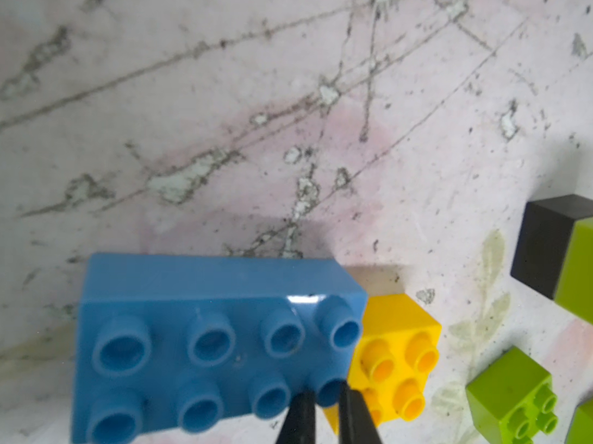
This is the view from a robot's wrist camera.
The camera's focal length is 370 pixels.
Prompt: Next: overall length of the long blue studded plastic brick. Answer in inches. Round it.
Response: 2

